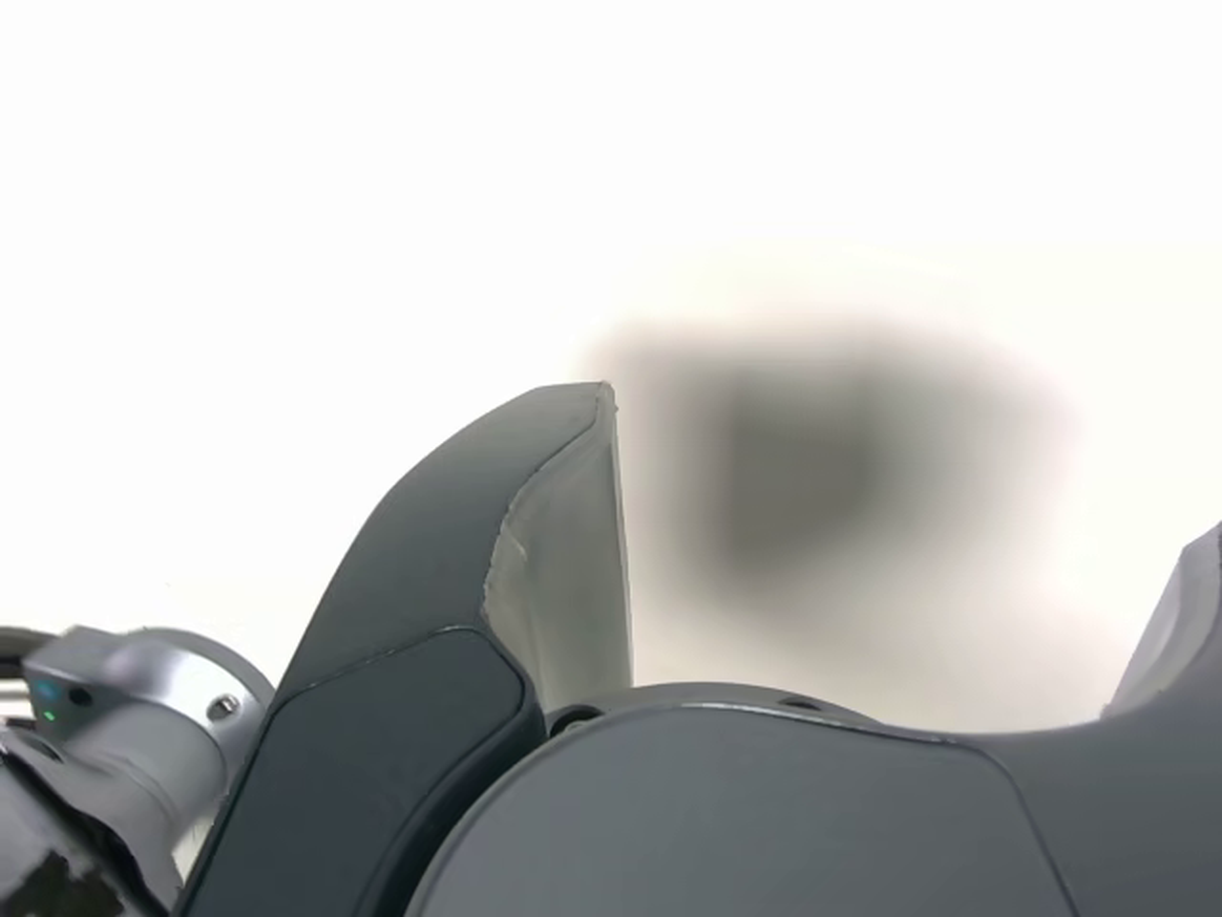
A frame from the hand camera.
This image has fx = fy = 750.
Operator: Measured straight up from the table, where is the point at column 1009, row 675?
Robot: Its height is 0 mm.
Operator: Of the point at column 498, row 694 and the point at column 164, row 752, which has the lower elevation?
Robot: It's the point at column 164, row 752.
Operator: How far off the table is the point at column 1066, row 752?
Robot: It's 208 mm up.
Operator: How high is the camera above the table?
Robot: It's 256 mm up.
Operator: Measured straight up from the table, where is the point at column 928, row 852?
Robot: It's 217 mm up.
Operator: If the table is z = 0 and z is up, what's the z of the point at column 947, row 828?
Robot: It's 215 mm up.
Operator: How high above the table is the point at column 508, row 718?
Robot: It's 205 mm up.
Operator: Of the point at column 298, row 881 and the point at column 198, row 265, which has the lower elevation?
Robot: The point at column 198, row 265 is lower.
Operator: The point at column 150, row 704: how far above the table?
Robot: It's 26 mm up.
